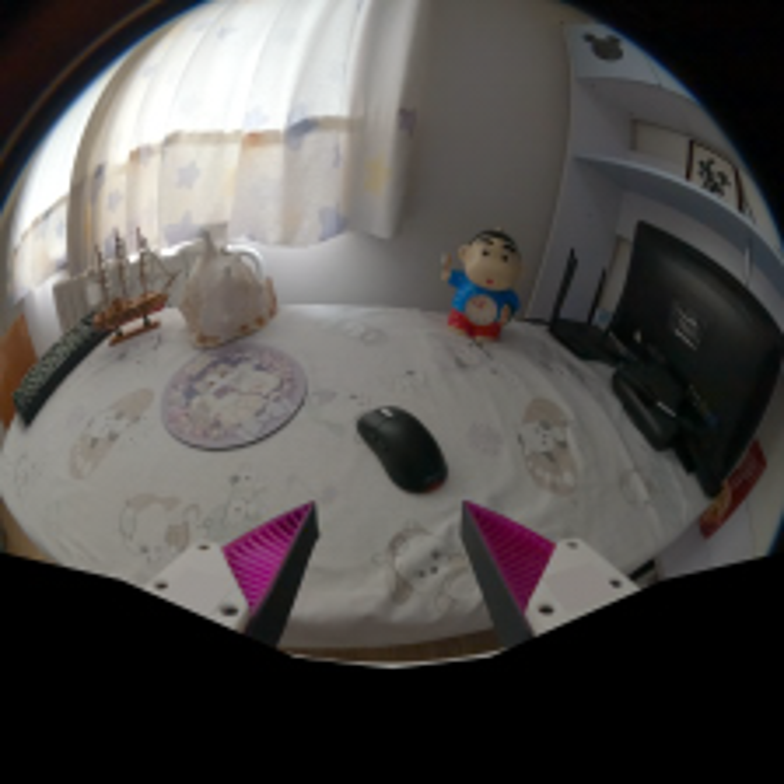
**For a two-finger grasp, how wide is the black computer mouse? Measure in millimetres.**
61

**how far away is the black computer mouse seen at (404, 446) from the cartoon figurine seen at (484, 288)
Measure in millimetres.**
365

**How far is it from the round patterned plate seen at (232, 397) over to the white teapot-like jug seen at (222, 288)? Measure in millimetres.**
189

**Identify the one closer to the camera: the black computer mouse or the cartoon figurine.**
black computer mouse

